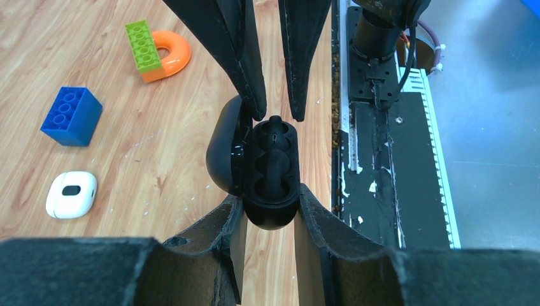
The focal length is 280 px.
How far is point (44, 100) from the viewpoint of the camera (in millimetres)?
382

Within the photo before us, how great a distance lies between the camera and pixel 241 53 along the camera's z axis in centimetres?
10.5

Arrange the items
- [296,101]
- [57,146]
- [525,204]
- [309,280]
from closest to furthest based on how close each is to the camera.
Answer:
1. [309,280]
2. [296,101]
3. [525,204]
4. [57,146]

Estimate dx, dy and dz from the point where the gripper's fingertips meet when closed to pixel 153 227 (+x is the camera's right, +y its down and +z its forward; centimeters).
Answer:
(-13.4, 6.3, 15.4)

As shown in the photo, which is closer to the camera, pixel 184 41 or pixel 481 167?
pixel 481 167

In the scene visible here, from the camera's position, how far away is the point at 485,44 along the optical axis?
1.444 ft

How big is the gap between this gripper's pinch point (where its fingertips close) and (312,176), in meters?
0.191

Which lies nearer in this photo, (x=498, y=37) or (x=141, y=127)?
(x=141, y=127)

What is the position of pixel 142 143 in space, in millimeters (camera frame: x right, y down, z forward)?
(-170, -16, 353)

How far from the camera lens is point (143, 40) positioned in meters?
0.391

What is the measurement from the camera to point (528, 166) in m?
0.341

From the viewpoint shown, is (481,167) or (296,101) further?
(481,167)

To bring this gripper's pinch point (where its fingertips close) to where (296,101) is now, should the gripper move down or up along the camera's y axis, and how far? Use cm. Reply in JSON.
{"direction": "up", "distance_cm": 4.2}

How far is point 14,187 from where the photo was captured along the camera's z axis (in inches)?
12.73

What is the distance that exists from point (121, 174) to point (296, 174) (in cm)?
29.0

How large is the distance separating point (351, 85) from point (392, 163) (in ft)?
0.413

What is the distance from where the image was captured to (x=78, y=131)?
327 mm

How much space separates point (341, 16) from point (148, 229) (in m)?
0.444

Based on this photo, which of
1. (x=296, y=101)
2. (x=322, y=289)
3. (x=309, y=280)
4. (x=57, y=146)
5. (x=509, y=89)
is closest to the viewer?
(x=322, y=289)

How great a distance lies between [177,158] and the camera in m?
0.343

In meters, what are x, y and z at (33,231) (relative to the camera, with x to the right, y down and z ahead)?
(-0.267, 0.084, 0.300)

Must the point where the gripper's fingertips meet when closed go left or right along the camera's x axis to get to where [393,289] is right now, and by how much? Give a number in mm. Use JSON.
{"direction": "right", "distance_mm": 17}

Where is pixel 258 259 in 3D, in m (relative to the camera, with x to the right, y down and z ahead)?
(-0.017, 0.109, 0.290)

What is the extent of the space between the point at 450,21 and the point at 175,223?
1.763ft

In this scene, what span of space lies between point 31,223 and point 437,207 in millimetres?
460

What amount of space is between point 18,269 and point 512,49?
0.605 m

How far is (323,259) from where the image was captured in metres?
0.062
